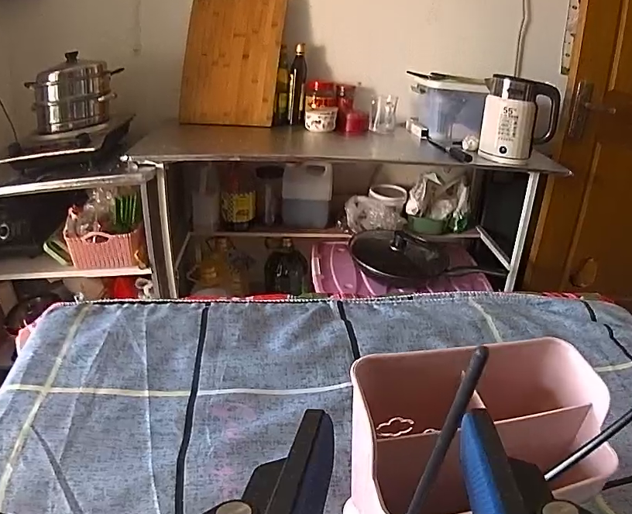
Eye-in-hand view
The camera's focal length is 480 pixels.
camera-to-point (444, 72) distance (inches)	59.5
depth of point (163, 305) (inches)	21.8
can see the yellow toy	No.
